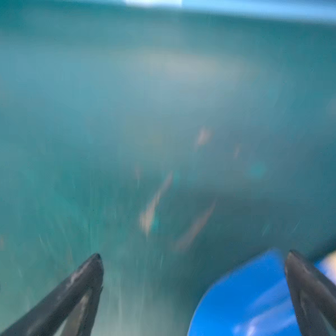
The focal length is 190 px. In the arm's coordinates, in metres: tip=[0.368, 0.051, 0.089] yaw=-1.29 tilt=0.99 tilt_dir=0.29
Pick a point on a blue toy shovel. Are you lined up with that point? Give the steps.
Blue toy shovel: pixel (245, 296)
Where the gripper would land if lowered straight down: (189, 264)
Error right in the image ≈ 0.041 m
Error up in the image ≈ -0.019 m
Image right, in the arm's axes = (cos(yaw), sin(yaw)) = (cos(-1.29), sin(-1.29)) = (0.277, -0.961)
Image up, in the arm's axes = (-sin(yaw), cos(yaw)) = (0.961, 0.277)
Move = error right · image right + error up · image up = 0.041 · (0.277, -0.961) + (-0.019) · (0.961, 0.277) = (-0.007, -0.045) m
Goal = tip + move = (0.368, 0.051) + (-0.007, -0.045) = (0.361, 0.006) m
Distance to move = √((-0.007)² + (-0.045)²) = 0.046 m
Lined up (within 0.02 m)? 0.046 ≥ 0.02, so no
